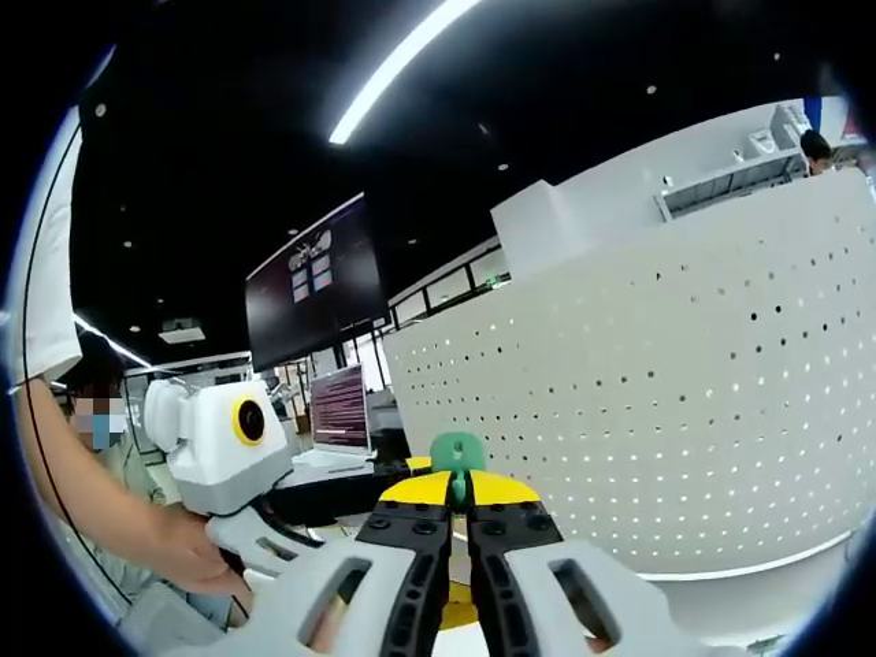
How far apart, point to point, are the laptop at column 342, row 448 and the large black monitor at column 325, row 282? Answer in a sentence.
Between the laptop at column 342, row 448 and the large black monitor at column 325, row 282, the distance is 46.0 cm.
